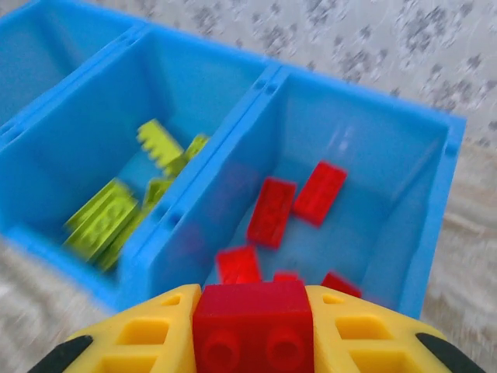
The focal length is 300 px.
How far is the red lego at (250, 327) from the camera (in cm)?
6.8
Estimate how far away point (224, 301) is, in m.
0.075
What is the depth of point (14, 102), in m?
0.356
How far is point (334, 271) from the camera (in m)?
0.278
